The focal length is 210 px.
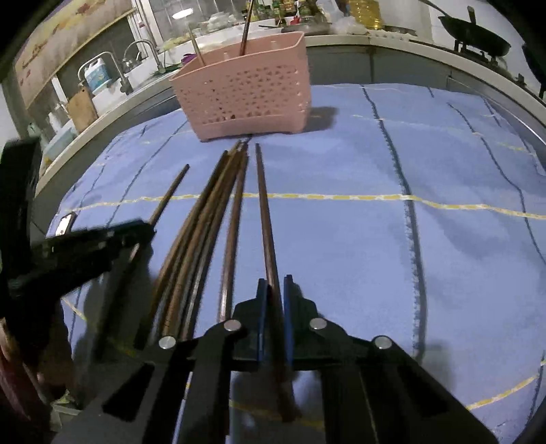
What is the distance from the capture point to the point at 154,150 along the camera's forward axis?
29.1 cm

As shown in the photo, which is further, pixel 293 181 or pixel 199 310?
pixel 293 181

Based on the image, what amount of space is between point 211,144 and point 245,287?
20.2cm

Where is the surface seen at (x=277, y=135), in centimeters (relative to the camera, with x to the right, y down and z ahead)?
(0.2, -11.5, 22.6)

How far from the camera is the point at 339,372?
54 millimetres

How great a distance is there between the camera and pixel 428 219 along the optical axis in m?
0.127

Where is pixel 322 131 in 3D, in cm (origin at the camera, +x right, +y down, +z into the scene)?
(5.3, -11.6, 21.3)

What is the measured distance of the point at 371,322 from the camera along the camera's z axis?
0.338ft

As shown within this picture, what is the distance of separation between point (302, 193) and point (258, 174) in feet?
0.162

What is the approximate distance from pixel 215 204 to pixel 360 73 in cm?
84.7

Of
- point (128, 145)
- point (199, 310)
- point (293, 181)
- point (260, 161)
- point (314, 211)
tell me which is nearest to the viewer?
point (199, 310)

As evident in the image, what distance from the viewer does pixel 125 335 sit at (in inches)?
4.90

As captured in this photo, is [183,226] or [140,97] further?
[140,97]

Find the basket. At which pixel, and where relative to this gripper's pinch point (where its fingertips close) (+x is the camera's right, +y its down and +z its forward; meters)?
(246,95), offset (-0.033, -0.188, 0.064)

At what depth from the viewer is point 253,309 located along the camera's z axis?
0.092 meters

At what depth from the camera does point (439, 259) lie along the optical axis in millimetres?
109

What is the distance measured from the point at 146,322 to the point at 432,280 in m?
0.203

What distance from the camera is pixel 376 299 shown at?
4.31 inches
